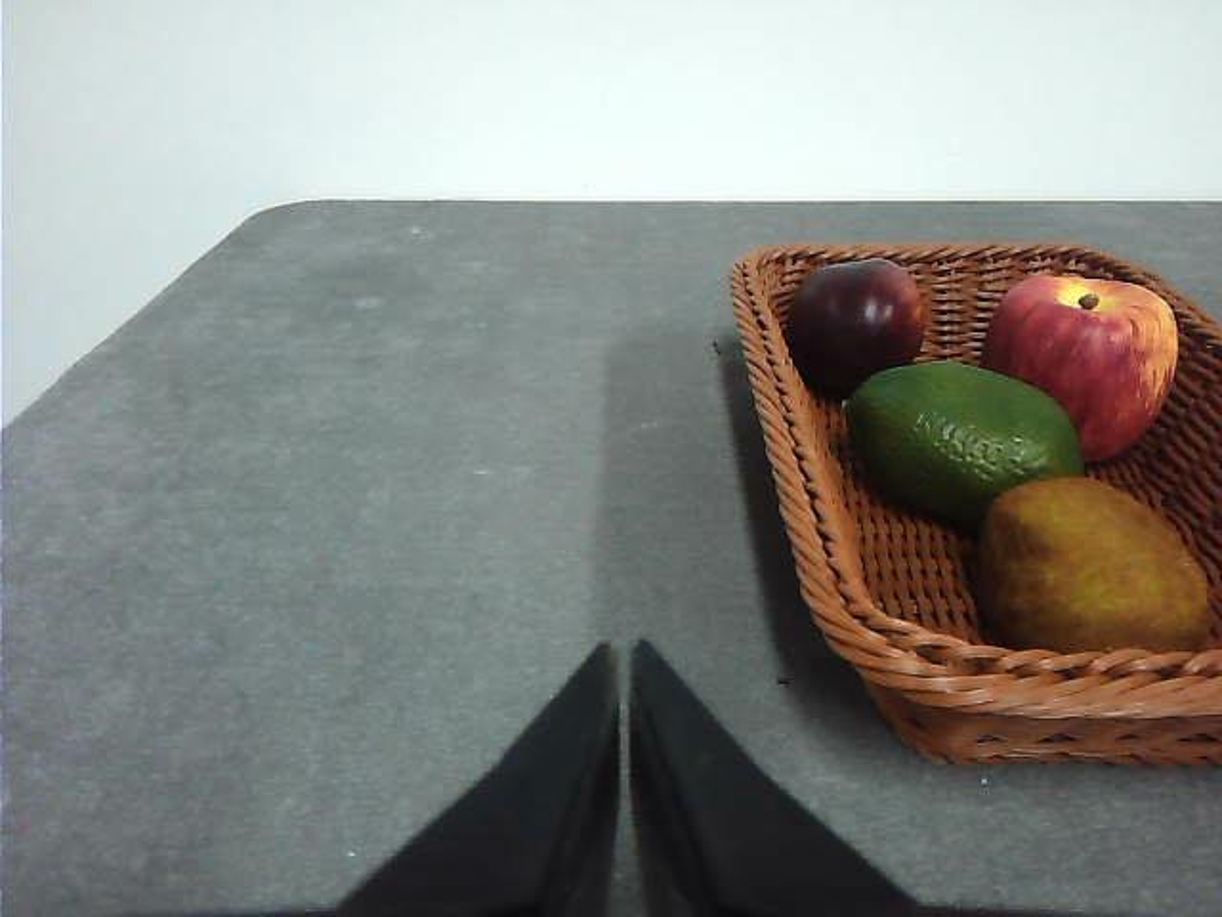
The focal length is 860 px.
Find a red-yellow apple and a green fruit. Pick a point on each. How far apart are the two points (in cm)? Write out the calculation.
Red-yellow apple: pixel (1081, 354), depth ≈ 32.5 cm
Green fruit: pixel (961, 440), depth ≈ 30.0 cm
Offset in the image plane ≈ 6.3 cm
Depth offset = 32.5 - 30.0 = 2.5 cm
Distance = √(offset in the image plane² + depth offset²) = √(6.3² + 2.5²) = 6.8 cm
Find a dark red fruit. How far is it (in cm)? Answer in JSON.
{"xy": [856, 321], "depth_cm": 37.4}
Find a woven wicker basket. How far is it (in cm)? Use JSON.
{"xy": [841, 554], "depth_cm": 22.9}
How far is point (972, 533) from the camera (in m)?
0.315
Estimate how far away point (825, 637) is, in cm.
21.5
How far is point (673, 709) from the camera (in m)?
0.100
